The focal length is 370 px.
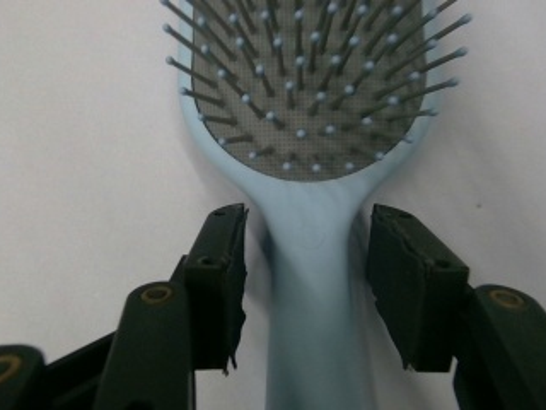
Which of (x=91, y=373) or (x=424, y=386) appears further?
(x=424, y=386)

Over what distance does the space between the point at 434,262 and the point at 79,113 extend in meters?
0.115

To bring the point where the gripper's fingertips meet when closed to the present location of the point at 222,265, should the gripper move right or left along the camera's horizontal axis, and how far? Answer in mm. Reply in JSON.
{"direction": "left", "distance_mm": 17}

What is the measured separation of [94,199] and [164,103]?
0.126 ft

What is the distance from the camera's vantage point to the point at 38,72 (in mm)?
124

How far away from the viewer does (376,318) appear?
0.359ft

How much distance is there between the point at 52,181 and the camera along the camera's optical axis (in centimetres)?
12.1

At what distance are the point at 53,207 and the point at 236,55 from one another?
0.081 m

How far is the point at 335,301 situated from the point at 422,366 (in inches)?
0.86

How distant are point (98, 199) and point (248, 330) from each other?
6.4cm

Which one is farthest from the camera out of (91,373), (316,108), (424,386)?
(424,386)

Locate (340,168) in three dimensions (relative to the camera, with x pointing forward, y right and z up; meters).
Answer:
(0.085, 0.015, 0.008)

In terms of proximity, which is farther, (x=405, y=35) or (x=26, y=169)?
(x=26, y=169)

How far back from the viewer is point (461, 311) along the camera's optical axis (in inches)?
2.66

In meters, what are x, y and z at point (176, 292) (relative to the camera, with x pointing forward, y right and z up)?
(0.066, -0.017, -0.016)

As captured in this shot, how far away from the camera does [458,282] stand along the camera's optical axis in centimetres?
6.6

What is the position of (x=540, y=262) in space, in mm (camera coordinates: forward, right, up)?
(111, 80, -17)

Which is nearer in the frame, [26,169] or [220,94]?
[220,94]

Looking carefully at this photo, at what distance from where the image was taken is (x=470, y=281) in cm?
11.2

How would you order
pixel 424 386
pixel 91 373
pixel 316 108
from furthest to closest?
pixel 424 386
pixel 316 108
pixel 91 373

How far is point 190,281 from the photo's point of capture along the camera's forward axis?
6.8 centimetres

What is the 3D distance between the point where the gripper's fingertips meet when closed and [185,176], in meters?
0.040

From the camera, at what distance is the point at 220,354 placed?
0.071 metres

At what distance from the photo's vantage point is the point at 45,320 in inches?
4.63

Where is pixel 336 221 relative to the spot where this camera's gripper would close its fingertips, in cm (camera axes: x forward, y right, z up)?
(-2.7, 0.7, 0.3)

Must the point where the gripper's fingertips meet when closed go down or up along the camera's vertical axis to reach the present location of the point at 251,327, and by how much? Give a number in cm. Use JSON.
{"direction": "down", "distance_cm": 3.1}
